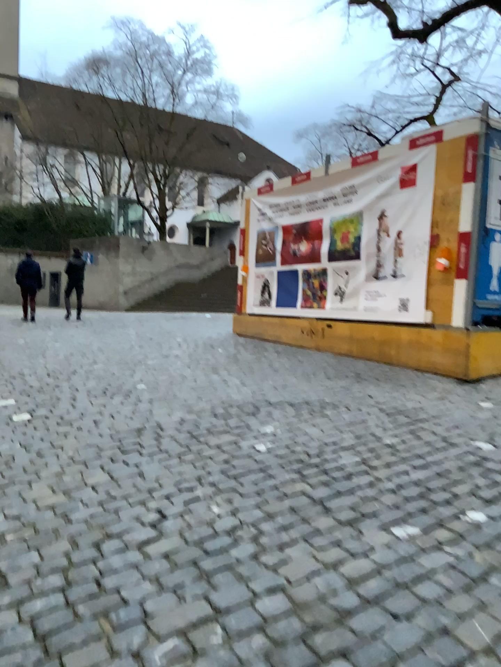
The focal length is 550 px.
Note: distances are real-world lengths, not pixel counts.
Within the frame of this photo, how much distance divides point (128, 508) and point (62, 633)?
3.02ft

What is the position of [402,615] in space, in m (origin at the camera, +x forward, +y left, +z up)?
(1.97, -0.55, -1.04)

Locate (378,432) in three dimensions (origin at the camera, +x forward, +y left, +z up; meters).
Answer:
(3.97, -0.93, -0.77)

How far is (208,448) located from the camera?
3656 mm

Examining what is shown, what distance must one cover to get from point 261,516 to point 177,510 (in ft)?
1.38

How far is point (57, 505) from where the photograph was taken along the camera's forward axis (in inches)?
111

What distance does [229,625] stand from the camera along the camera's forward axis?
6.27 feet

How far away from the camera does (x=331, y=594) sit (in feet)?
6.84

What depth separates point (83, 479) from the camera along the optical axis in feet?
10.3

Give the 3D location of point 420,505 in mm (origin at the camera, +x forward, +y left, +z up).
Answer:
(2832, -878, -924)

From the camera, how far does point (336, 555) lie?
2355 mm

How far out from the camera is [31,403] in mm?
4586

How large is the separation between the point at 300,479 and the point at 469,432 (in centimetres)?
152

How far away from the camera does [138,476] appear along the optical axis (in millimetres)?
3172

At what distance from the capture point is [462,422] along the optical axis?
4199 millimetres

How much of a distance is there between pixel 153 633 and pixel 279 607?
1.50 ft
